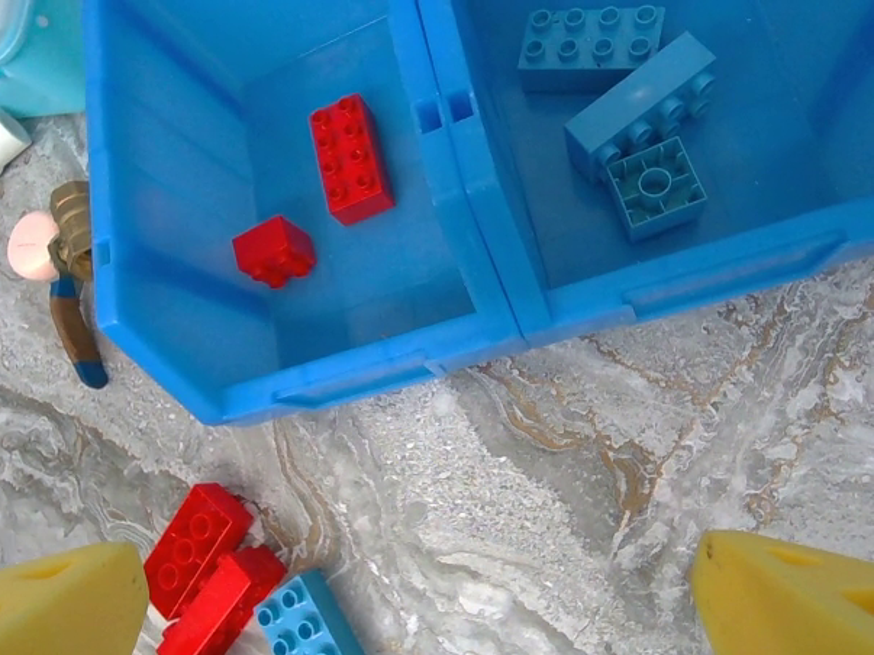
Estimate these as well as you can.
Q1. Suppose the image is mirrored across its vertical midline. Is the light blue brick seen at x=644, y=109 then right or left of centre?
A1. Left.

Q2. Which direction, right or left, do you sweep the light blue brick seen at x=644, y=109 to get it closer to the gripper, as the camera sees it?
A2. Left.

